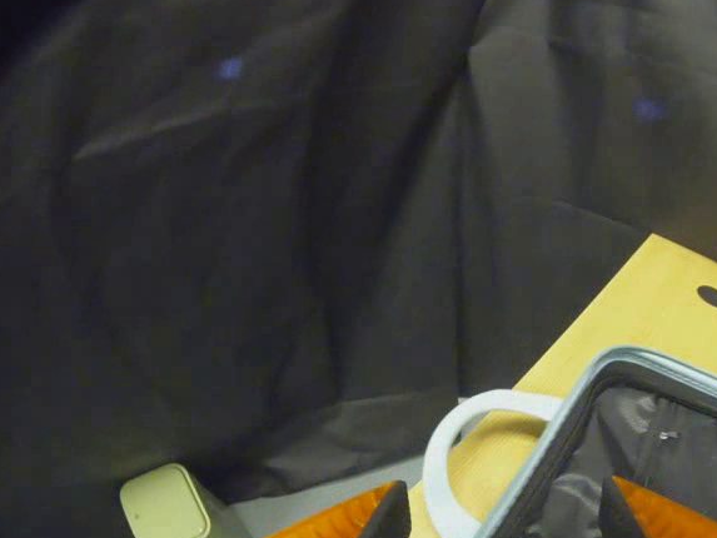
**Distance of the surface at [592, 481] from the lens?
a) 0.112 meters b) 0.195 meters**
b)

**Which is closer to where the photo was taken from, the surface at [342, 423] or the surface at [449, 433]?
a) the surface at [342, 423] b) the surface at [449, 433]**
b)

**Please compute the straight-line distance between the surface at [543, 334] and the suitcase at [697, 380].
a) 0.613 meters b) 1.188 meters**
a)

